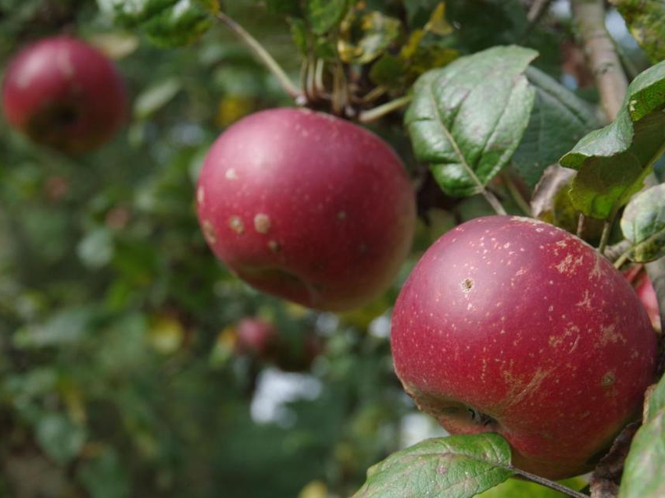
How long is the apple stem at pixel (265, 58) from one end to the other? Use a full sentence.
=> A ruler laid along the apple stem at pixel (265, 58) would read about 44 mm.
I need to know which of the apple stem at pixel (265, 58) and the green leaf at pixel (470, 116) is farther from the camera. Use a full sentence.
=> Given the apple stem at pixel (265, 58) and the green leaf at pixel (470, 116), the farther one from the lens is the apple stem.
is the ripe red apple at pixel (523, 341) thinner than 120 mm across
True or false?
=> True
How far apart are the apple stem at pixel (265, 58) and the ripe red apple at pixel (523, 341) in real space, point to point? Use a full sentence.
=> The segment joining the apple stem at pixel (265, 58) and the ripe red apple at pixel (523, 341) has a length of 166 mm.
